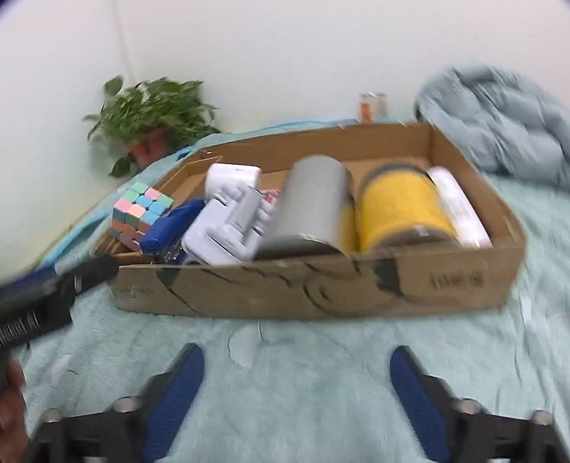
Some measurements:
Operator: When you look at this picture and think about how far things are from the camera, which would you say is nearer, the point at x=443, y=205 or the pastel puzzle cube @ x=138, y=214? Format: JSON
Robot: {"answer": "point at x=443, y=205"}
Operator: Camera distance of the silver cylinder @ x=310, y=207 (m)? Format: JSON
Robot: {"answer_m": 0.231}
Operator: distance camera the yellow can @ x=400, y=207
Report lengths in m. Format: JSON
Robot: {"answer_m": 0.195}
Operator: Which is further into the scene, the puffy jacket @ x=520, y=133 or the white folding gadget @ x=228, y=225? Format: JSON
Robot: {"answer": "puffy jacket"}
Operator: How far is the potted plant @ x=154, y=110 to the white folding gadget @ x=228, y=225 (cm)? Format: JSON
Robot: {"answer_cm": 72.0}
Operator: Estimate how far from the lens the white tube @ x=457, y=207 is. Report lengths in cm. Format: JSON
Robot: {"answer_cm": 23.8}
